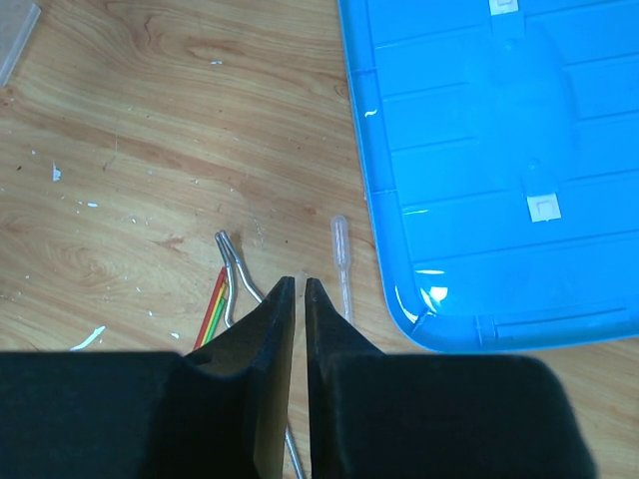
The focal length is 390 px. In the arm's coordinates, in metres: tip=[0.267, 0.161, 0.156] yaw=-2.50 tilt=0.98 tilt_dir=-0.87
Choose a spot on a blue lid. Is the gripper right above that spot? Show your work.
Blue lid: at (495, 107)
Going straight down, the gripper lands at: (322, 284)
Error right in the image ~ 0.126 m
Error up in the image ~ 0.129 m
Image right, in the arm's axes = (cos(yaw), sin(yaw)) = (cos(-2.50), sin(-2.50)) = (-0.801, -0.598)
Image up, in the arm's axes = (-sin(yaw), cos(yaw)) = (0.598, -0.801)
Move = error right * image right + error up * image up = 0.126 * (-0.801, -0.598) + 0.129 * (0.598, -0.801) = (-0.024, -0.179) m
Target = tip + move = (0.267, 0.161) + (-0.024, -0.179) = (0.243, -0.018) m
Length of the move = sqrt((-0.024)**2 + (-0.179)**2) = 0.181 m
Lined up (within 0.02 m)? 0.181 >= 0.02, so no
